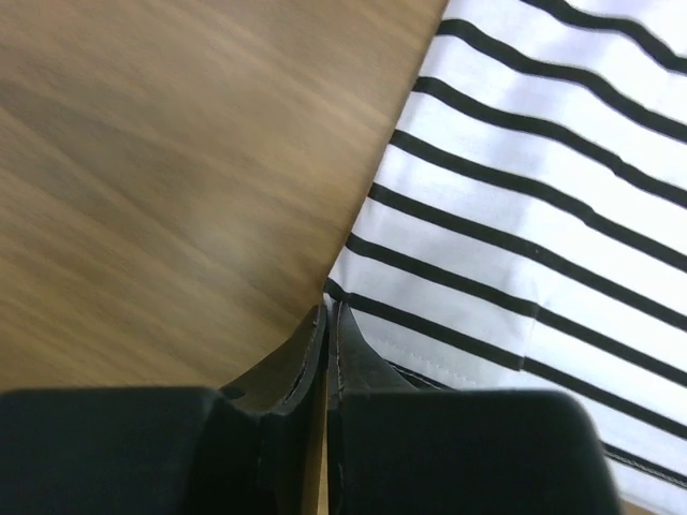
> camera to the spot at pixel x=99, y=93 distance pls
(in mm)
About 139 mm
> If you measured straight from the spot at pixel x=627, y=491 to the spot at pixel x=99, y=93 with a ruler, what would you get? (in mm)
About 244 mm
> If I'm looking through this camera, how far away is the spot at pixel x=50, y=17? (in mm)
About 135 mm
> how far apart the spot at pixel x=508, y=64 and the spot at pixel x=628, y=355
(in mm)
About 115 mm
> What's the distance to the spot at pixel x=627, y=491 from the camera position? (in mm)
About 166 mm
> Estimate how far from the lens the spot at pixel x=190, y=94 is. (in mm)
About 140 mm
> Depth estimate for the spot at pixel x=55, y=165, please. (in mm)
About 143 mm
